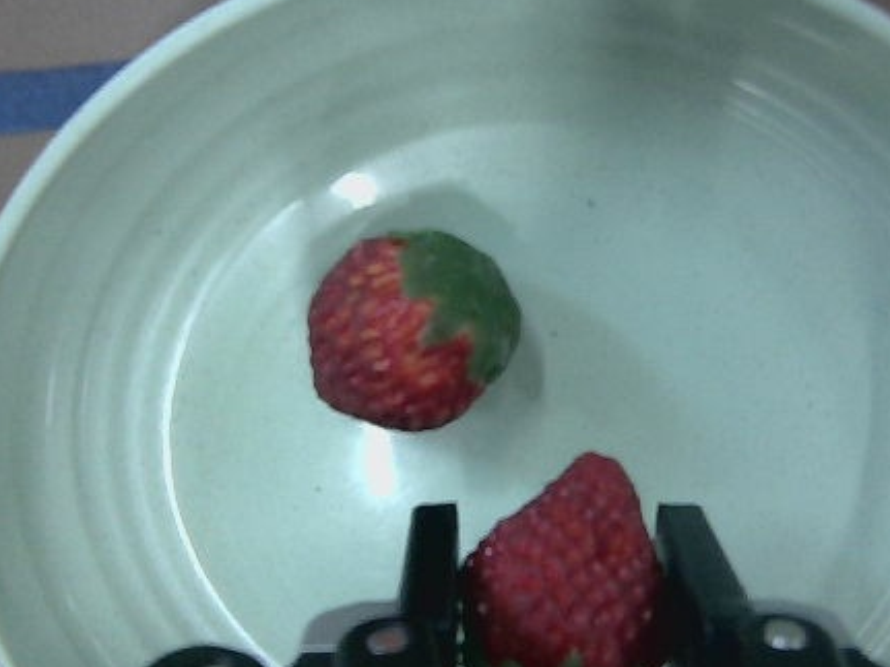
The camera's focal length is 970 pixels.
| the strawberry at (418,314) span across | 1.2 inches |
